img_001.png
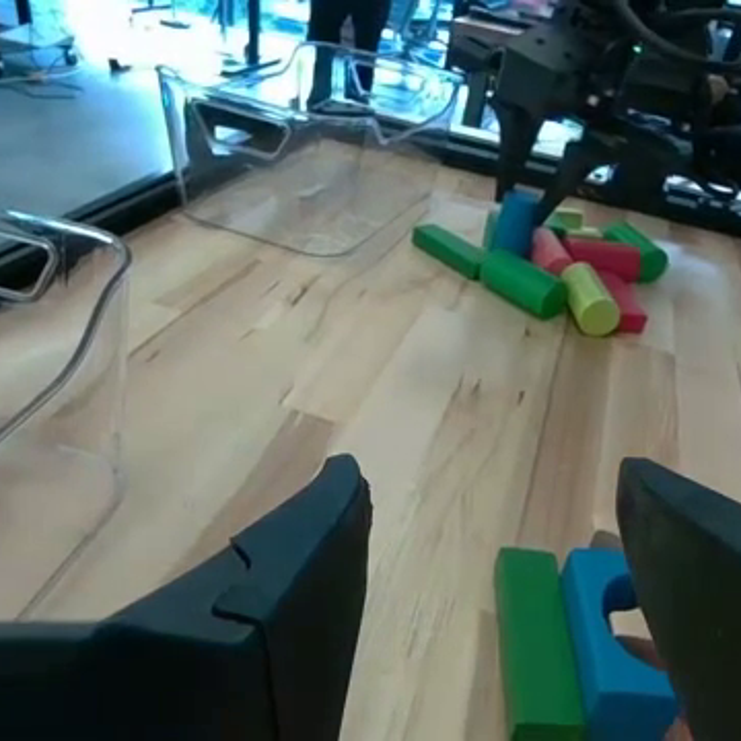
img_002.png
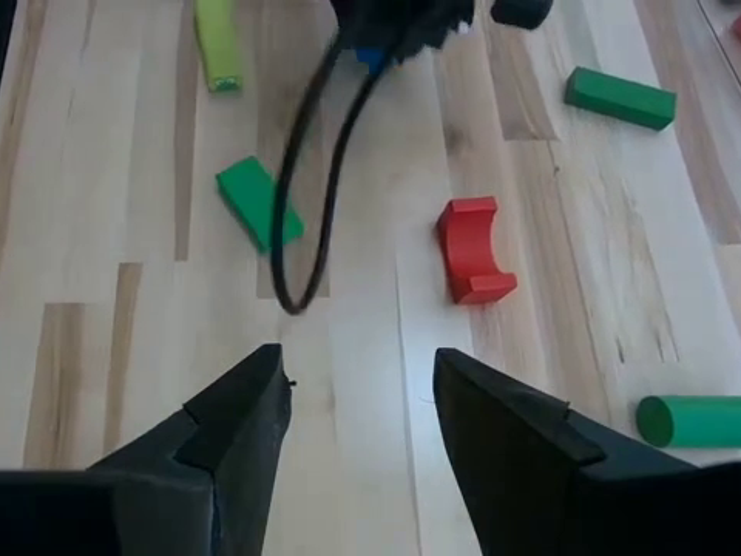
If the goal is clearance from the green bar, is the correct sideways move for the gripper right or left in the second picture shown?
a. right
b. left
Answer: b
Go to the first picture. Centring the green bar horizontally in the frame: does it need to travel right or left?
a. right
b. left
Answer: b
